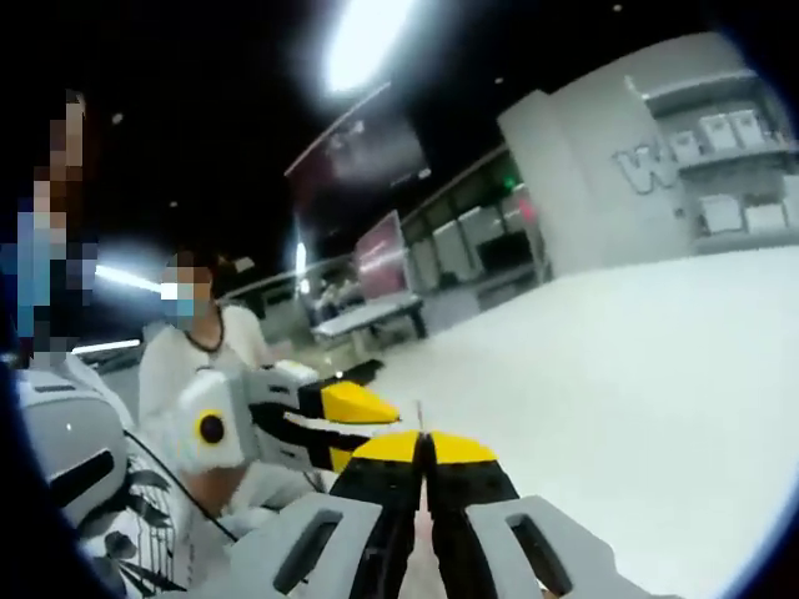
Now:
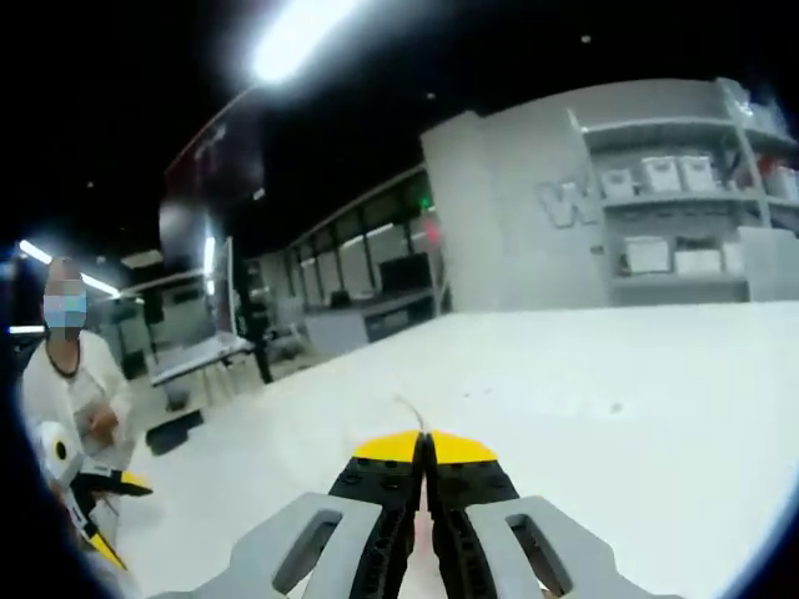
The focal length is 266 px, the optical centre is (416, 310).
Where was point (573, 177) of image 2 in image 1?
[646, 143]
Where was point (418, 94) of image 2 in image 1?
[487, 80]
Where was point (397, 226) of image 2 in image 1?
[488, 207]
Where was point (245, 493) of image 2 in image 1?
[477, 386]
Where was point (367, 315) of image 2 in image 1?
[479, 291]
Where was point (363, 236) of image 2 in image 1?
[456, 221]
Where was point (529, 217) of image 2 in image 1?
[613, 186]
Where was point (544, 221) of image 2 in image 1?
[627, 189]
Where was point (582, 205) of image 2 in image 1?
[658, 169]
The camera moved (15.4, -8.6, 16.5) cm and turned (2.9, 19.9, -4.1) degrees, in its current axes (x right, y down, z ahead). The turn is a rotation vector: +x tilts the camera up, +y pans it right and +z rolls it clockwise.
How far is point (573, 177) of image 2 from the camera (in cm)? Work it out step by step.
In image 1: (646, 143)
Lens distortion: too large to triangulate
Estimated depth ≈ 197.3 cm
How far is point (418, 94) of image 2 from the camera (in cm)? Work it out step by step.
In image 1: (487, 80)
Lens distortion: too large to triangulate
Estimated depth ≈ 200.6 cm
